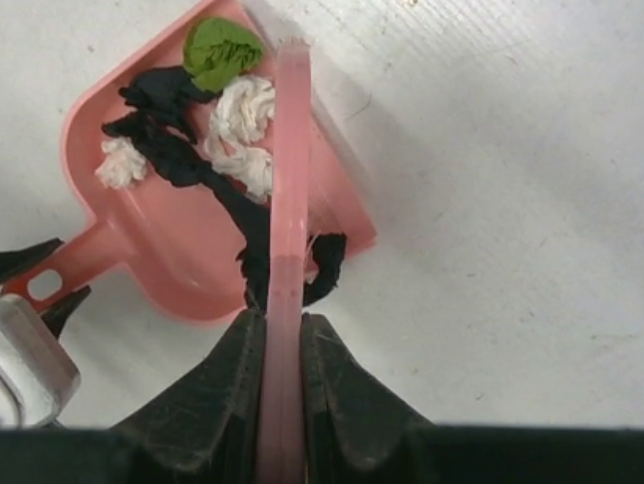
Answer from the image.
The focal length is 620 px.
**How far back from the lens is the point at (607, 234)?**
31.1 cm.

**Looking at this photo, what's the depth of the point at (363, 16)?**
It's roughly 30.4 cm from the lens.

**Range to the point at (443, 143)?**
It's roughly 31.4 cm from the lens.

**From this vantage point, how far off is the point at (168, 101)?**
Estimated at 31.2 cm.

